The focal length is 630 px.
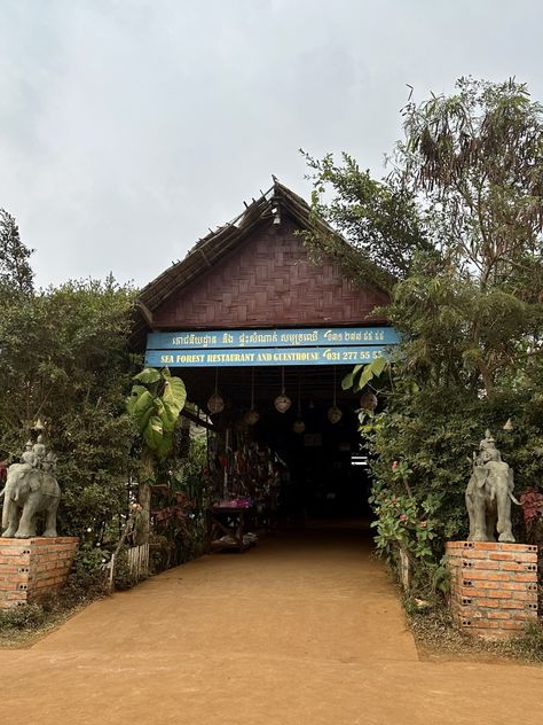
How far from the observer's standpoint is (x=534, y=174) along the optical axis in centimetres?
572

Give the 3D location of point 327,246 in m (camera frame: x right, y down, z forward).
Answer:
(0.63, -1.31, 7.18)

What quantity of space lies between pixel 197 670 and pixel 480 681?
5.82ft

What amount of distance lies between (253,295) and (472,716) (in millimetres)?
5369

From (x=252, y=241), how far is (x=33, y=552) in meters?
4.29

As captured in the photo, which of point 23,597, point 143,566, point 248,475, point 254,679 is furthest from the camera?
point 248,475

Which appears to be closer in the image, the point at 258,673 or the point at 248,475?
the point at 258,673

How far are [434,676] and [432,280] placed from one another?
303 centimetres

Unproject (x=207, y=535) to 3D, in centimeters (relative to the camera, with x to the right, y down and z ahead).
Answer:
(-94, 255, 934)

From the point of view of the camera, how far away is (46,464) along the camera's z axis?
20.1ft

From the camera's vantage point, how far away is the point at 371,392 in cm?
808

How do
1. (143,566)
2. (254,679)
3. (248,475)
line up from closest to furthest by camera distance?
(254,679) → (143,566) → (248,475)

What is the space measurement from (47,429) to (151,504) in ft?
5.23

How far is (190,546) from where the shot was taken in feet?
28.0

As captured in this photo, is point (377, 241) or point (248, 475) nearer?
point (377, 241)

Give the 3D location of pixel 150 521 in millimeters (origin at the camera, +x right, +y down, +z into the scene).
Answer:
(-1405, 1852, 7413)

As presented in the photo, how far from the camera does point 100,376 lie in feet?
24.2

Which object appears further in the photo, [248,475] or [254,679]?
[248,475]

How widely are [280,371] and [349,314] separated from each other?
2.79 meters

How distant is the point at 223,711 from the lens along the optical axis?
10.6 feet

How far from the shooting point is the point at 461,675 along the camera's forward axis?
3926mm

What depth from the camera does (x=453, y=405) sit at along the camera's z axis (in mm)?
5948

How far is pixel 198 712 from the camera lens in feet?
10.5
